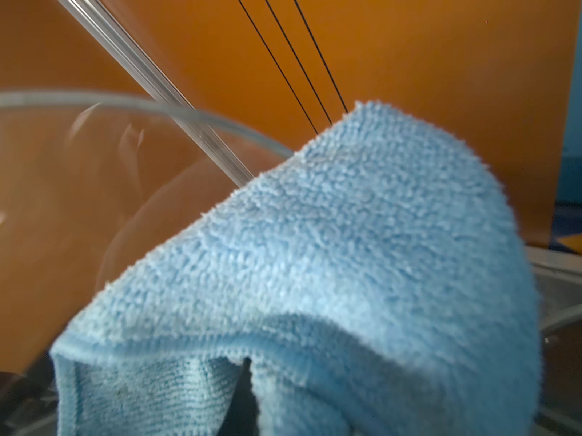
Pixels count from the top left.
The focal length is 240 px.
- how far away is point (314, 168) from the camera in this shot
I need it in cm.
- 6.3 cm
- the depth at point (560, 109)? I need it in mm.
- 232 mm
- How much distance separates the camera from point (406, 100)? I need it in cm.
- 29.3 cm
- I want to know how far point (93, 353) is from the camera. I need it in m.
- 0.061 m
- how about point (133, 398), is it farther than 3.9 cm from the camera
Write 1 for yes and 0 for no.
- 1
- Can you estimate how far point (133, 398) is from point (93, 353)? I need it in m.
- 0.044 m
